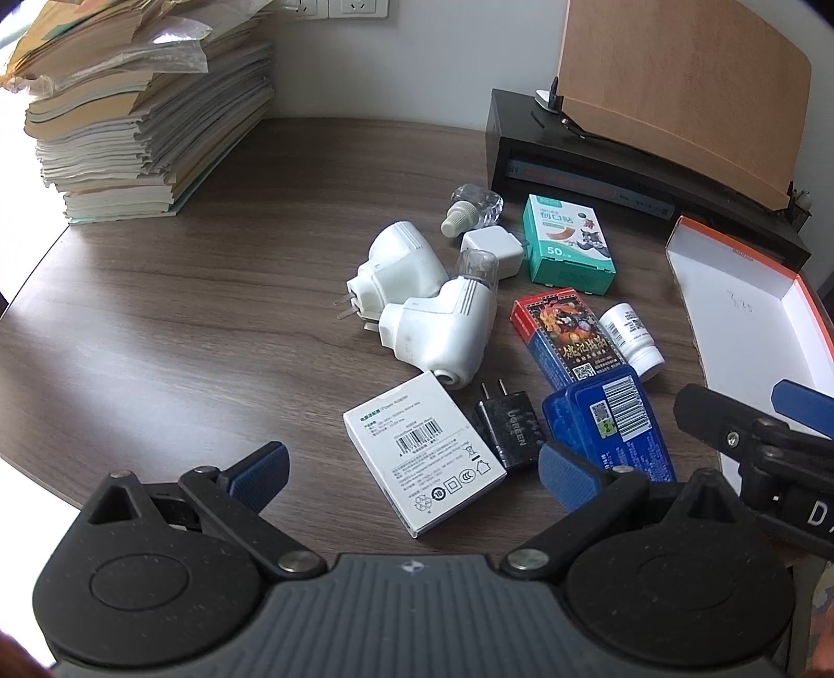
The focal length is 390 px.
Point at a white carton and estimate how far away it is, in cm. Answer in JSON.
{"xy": [424, 452], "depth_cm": 20.3}
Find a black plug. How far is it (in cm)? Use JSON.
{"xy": [507, 426], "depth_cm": 21.9}
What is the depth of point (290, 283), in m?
0.302
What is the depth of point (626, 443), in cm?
19.3
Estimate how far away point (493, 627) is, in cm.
4.5
